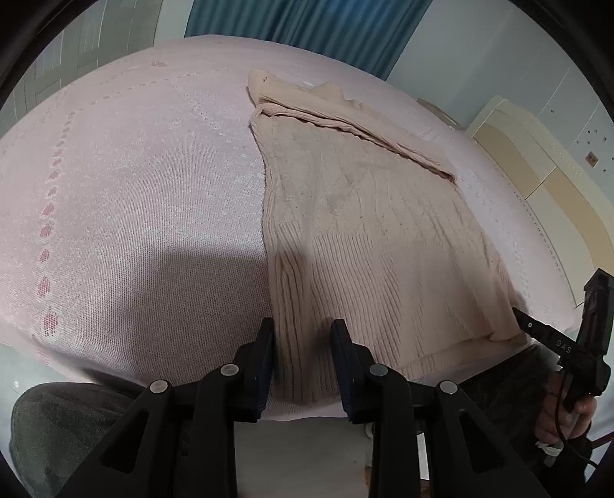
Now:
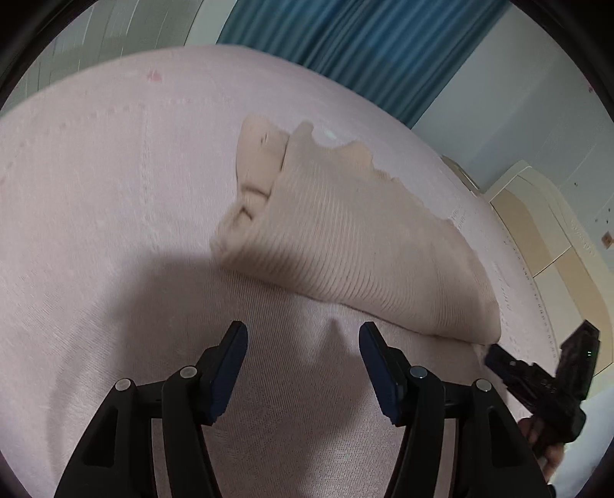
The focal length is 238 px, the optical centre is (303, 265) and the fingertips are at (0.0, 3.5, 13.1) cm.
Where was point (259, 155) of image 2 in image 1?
[265, 86]
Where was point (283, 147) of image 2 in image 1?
[279, 83]
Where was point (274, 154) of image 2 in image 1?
[277, 84]
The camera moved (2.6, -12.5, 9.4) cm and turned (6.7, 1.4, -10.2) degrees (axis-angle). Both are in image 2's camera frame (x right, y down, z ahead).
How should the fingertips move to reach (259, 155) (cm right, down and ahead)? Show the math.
Match in image 1: (265, 86)
Lens distortion: too large to triangulate
Depth by eye: about 18.9 cm
Right of the camera: about -3.8 cm
Down from the camera: about -9.6 cm
Offset = (right, down, depth) - fingertips = (-3.8, -9.6, 18.9) - (0.0, 3.5, 13.1) = (-3.8, -13.1, 5.8) cm
Between the fingers? no
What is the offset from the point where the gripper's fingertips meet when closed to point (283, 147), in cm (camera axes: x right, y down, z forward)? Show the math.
Match in image 1: (279, 83)
Lens distortion: too large to triangulate
Depth by eye: about 20.8 cm
Right of the camera: about -1.9 cm
Down from the camera: about -11.4 cm
Offset = (right, down, depth) - fingertips = (-1.9, -11.4, 20.8) - (0.0, 3.5, 13.1) = (-1.9, -14.9, 7.7) cm
Between the fingers? no
